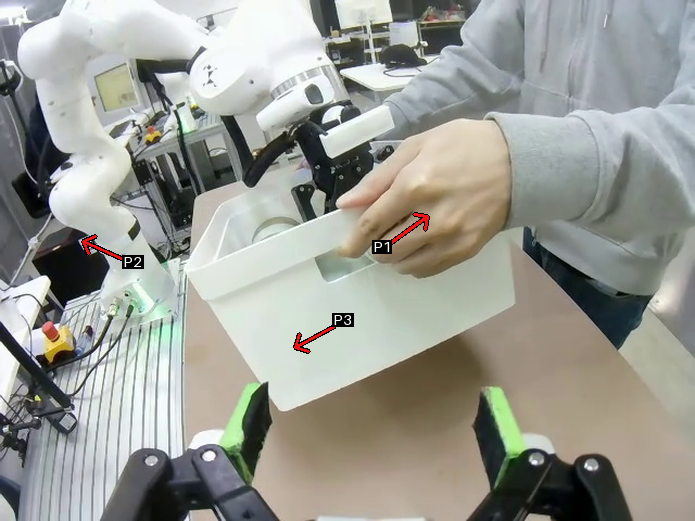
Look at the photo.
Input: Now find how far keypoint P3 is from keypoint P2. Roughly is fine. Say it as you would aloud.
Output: Two hundred sixteen centimetres
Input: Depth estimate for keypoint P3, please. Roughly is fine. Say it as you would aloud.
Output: Thirty-five centimetres
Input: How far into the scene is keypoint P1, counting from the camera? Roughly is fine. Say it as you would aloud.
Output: Twenty-five centimetres
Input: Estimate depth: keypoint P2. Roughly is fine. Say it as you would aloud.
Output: One hundred eighty-nine centimetres
